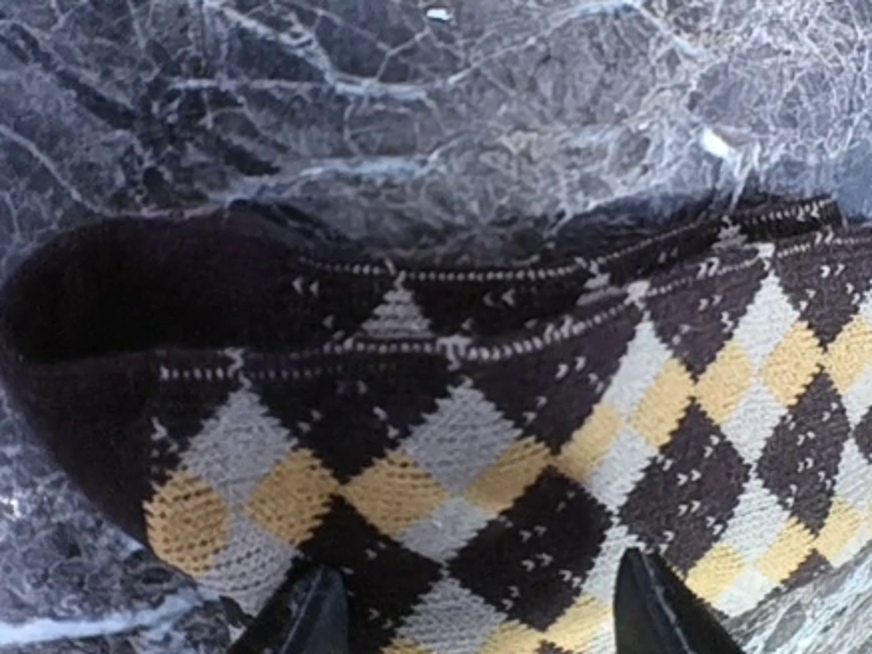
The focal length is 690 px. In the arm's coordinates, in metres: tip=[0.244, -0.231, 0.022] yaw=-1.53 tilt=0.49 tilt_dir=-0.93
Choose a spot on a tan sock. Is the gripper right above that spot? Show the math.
Tan sock: pixel (521, 425)
Where the gripper would land: (471, 580)
Gap right in the image ≈ 0.005 m
Gap up in the image ≈ 0.028 m
Image right, in the arm's axes = (cos(yaw), sin(yaw)) = (cos(-1.53), sin(-1.53)) = (0.041, -0.999)
Image up, in the arm's axes = (-sin(yaw), cos(yaw)) = (0.999, 0.041)
Move = gap right × image right + gap up × image up = 0.005 × (0.041, -0.999) + 0.028 × (0.999, 0.041) = (0.028, -0.004) m
Target = tip + move = (0.244, -0.231) + (0.028, -0.004) = (0.272, -0.235) m
Length of the move = √(0.028² + (-0.004)²) = 0.028 m
Lined up (within 0.02 m)? 0.028 ≥ 0.02, so no
